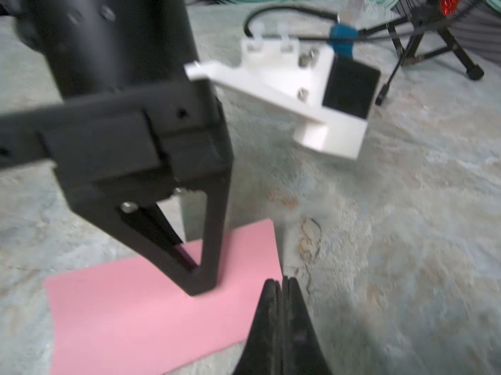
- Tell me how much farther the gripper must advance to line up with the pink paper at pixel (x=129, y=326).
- around 0.5 in
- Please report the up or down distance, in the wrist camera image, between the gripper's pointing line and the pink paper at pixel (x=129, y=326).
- 1.6 in down
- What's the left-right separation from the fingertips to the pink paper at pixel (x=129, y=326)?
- 3.1 in to the left
